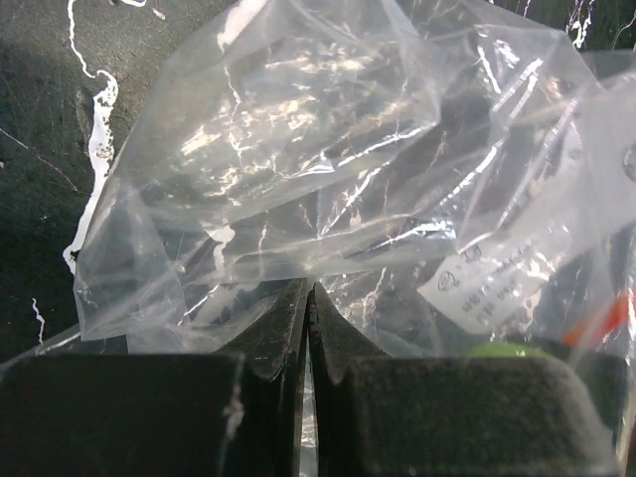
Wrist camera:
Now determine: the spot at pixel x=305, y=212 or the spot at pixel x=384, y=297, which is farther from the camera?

the spot at pixel x=384, y=297

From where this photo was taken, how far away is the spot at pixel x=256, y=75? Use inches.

4.8 inches

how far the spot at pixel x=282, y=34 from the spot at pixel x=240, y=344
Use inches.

3.8 inches

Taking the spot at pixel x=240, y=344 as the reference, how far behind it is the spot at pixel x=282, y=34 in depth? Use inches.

1.5 inches

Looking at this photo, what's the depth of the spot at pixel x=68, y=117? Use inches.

3.9 inches

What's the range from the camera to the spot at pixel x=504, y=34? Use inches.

7.0 inches

